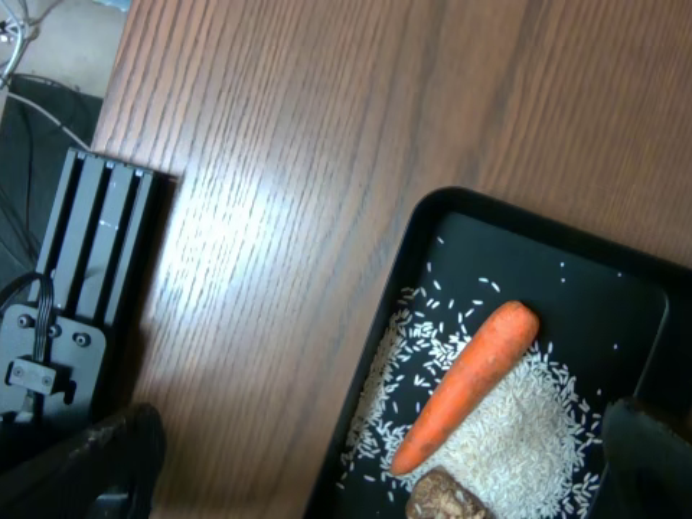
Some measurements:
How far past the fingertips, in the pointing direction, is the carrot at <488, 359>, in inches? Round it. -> 6 in
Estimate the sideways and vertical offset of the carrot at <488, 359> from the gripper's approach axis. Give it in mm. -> Right: 63 mm; down: 105 mm
